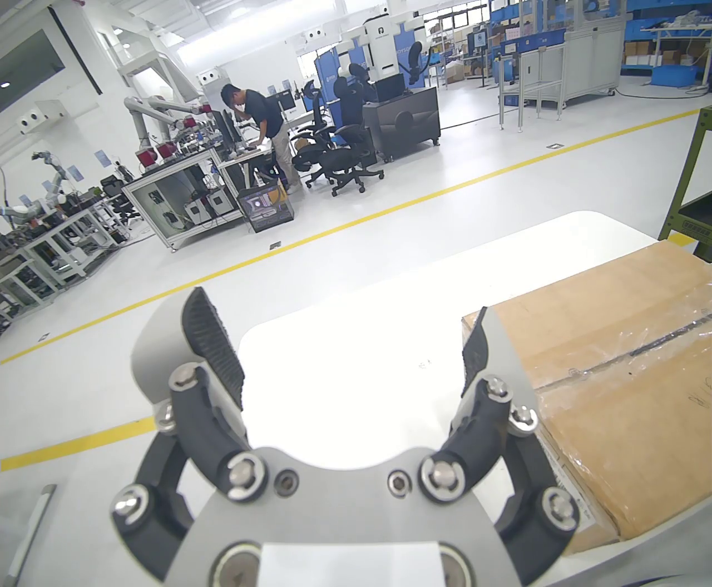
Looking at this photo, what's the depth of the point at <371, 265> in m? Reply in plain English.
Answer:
Somewhere near 1.9 m.
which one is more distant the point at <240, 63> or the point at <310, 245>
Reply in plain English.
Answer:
Farther: the point at <240, 63>
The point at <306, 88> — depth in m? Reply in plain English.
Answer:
Estimated at 3.2 m.
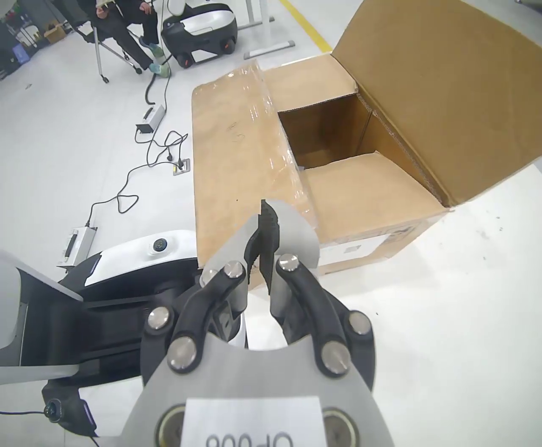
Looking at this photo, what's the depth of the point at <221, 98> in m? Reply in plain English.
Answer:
Somewhere near 0.3 m.
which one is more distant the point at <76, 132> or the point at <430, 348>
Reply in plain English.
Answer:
Farther: the point at <76, 132>
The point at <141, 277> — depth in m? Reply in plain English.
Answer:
Estimated at 0.7 m.
